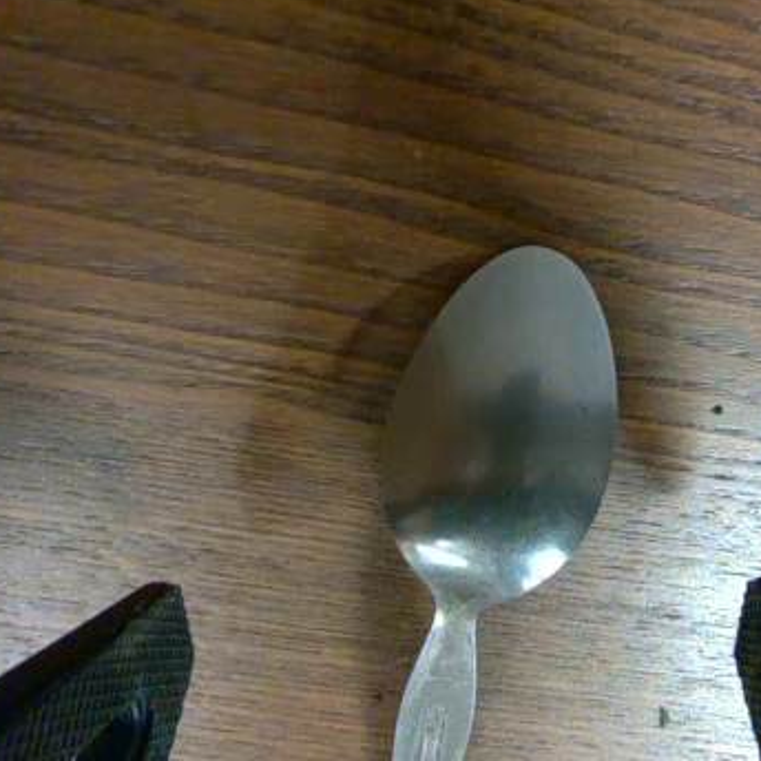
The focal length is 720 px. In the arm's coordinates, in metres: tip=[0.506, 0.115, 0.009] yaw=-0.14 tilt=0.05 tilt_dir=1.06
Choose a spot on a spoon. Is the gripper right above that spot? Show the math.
Spoon: pixel (498, 436)
Spot straight below the gripper: (461, 618)
Gap right in the image ≈ 0.005 m
Gap up in the image ≈ 0.027 m
Image right, in the arm's axes = (cos(yaw), sin(yaw)) = (cos(-0.14), sin(-0.14)) = (0.990, -0.140)
Image up, in the arm's axes = (-sin(yaw), cos(yaw)) = (0.140, 0.990)
Move = gap right · image right + gap up · image up = 0.005 · (0.990, -0.140) + 0.027 · (0.140, 0.990) = (0.009, 0.026) m
Goal = tip + move = (0.506, 0.115) + (0.009, 0.026) = (0.515, 0.141) m
Length of the move = √(0.009² + 0.026²) = 0.028 m
Lined up (within 0.02 m)? 0.028 ≥ 0.02, so no
